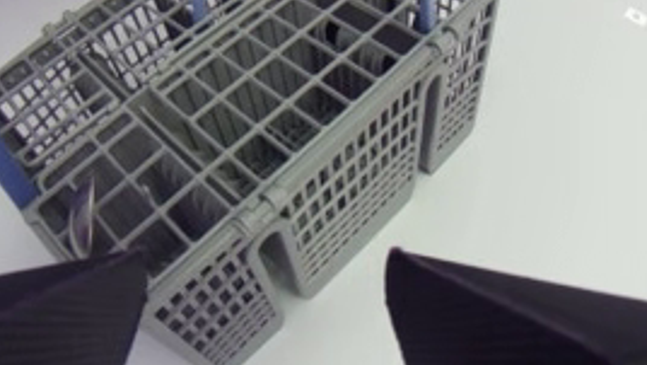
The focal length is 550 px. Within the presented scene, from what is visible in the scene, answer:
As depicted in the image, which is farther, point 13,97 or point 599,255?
point 599,255

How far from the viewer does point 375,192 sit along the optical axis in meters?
0.256

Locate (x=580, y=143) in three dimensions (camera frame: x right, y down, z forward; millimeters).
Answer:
(160, -20, 314)

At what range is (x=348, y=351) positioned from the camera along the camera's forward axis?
26.6cm

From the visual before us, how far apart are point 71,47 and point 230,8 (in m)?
0.076

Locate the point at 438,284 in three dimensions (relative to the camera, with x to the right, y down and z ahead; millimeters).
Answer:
(21, 18, 96)

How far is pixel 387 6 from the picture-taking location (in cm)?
22.9

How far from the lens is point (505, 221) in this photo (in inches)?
11.60

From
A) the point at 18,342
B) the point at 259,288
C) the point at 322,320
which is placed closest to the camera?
the point at 18,342

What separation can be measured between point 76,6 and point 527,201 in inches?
15.68

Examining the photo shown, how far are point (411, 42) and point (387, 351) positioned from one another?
0.149 meters

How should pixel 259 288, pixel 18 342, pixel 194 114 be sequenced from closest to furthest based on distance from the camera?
pixel 18 342 < pixel 194 114 < pixel 259 288

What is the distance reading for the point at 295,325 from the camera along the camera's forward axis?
0.276 meters

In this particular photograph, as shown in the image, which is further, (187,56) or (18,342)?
(187,56)

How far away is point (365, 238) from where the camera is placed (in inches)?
11.23

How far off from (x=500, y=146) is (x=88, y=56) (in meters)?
0.235

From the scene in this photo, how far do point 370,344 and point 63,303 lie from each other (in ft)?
0.676

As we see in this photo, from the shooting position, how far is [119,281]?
0.334 feet

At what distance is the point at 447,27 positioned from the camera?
209 mm

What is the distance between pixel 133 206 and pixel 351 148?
0.085 meters

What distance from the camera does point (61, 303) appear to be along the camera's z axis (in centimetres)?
8.0

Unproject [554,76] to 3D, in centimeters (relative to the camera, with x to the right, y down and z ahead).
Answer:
(15.7, -6.8, 34.3)
